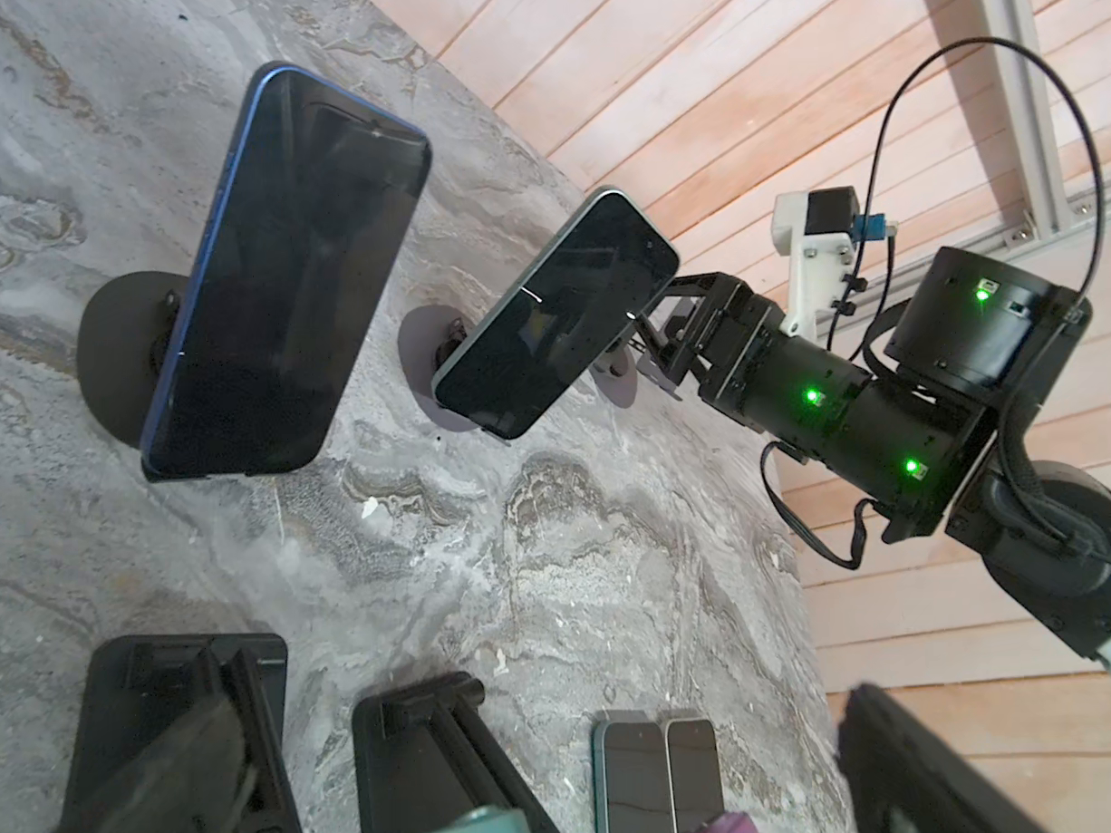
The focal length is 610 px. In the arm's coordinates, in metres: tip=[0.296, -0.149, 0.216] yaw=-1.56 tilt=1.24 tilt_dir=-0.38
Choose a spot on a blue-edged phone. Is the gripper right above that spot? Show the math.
Blue-edged phone: at (323, 164)
Where the gripper would land: (110, 768)
Gap right in the image: about -0.030 m, ignoring height (the point only appears right of the landing spot because of the viewpoint)
Gap up in the image: about 0.157 m
Image right, in the arm's axes = (cos(yaw), sin(yaw)) = (cos(-1.56), sin(-1.56)) = (0.011, -1.000)
Image up, in the arm's axes = (-sin(yaw), cos(yaw)) = (1.000, 0.011)
Move = gap right * image right + gap up * image up = -0.030 * (0.011, -1.000) + 0.157 * (1.000, 0.011) = (0.157, 0.032) m
New position = tip + move = (0.296, -0.149) + (0.157, 0.032) = (0.453, -0.117) m
Length of the move = sqrt(0.157^2 + 0.032^2) = 0.160 m
Lined up (within 0.02 m)? 0.160 >= 0.02, so no
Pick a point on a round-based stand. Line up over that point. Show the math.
Round-based stand: at (130, 311)
Where the gripper would land: (110, 768)
Gap right in the image: about -0.049 m, ignoring height (the point only appears right of the landing spot because of the viewpoint)
Gap up in the image: about 0.155 m
Image right, in the arm's axes = (cos(yaw), sin(yaw)) = (cos(-1.56), sin(-1.56)) = (0.011, -1.000)
Image up, in the arm's axes = (-sin(yaw), cos(yaw)) = (1.000, 0.011)
Move = gap right * image right + gap up * image up = -0.049 * (0.011, -1.000) + 0.155 * (1.000, 0.011) = (0.154, 0.051) m
New position = tip + move = (0.296, -0.149) + (0.154, 0.051) = (0.450, -0.098) m
Length of the move = sqrt(0.154^2 + 0.051^2) = 0.162 m
Lined up to begin with (within 0.02 m)? 0.162 >= 0.02, so no
